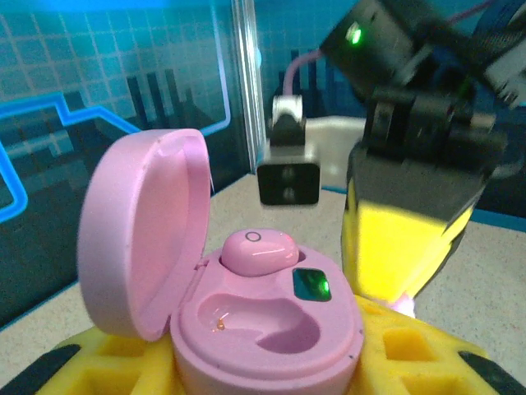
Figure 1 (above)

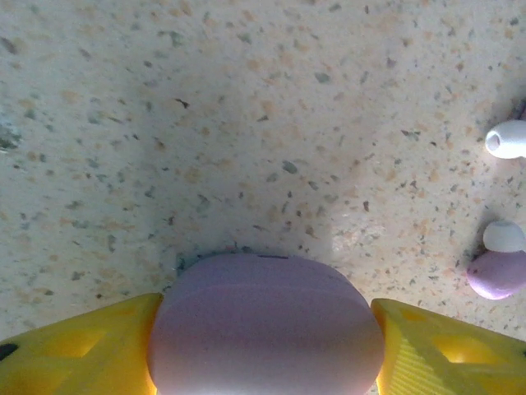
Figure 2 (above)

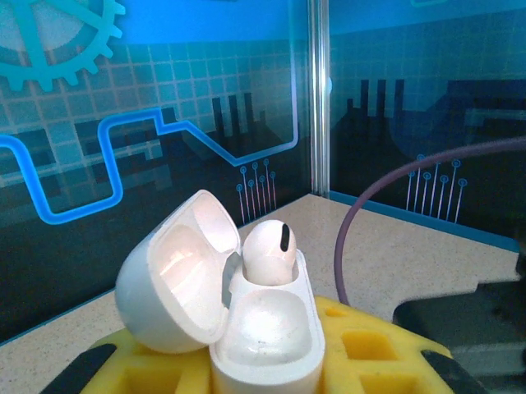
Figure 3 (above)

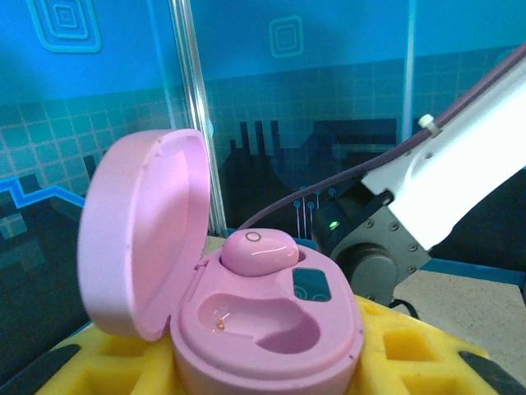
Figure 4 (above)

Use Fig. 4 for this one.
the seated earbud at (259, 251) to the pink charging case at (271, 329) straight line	0.021 m.
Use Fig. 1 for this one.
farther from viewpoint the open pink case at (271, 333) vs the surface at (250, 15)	The surface at (250, 15).
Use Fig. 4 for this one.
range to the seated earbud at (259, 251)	0.080 m.
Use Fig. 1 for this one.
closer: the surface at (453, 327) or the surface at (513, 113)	The surface at (453, 327).
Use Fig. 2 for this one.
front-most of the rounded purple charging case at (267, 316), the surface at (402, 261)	The rounded purple charging case at (267, 316).
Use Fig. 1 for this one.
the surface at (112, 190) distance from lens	0.046 m.
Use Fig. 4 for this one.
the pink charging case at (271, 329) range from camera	0.064 m.
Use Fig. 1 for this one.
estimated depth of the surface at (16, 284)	0.492 m.
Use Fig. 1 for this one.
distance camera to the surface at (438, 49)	0.210 m.
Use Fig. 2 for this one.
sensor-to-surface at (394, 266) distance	0.113 m.
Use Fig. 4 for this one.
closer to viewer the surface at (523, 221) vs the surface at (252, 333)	The surface at (252, 333).
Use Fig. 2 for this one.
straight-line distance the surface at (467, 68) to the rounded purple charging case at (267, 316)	0.095 m.
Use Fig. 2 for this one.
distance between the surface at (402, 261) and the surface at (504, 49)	0.075 m.
